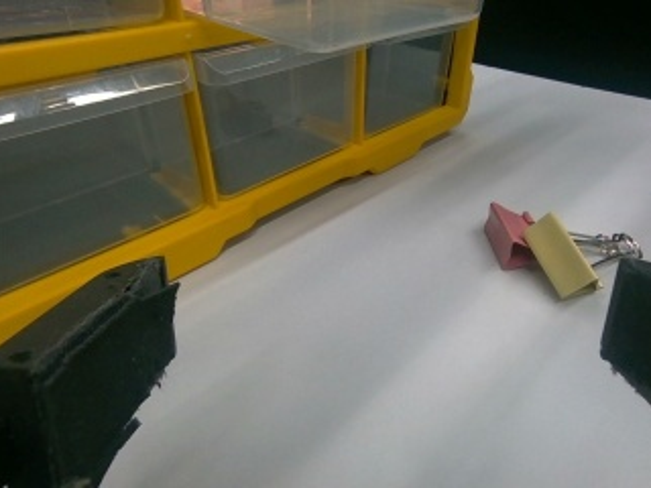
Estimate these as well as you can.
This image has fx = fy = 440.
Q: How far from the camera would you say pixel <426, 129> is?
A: I'd say 35.5cm.
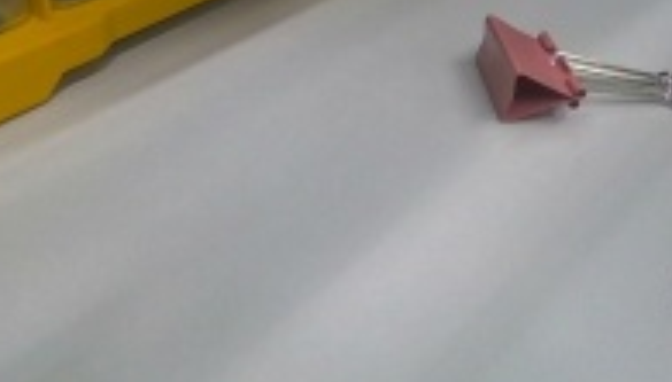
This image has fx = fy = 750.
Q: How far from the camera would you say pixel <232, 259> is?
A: I'd say 21.0cm.
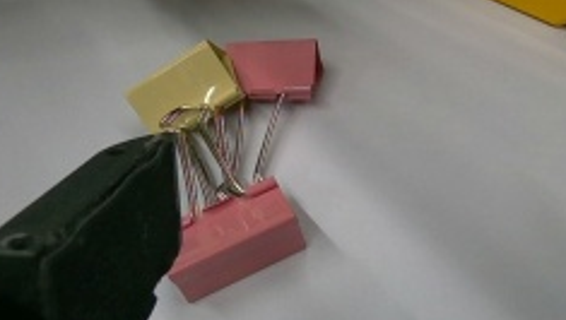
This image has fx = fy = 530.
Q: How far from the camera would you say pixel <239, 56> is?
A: I'd say 23.0cm.
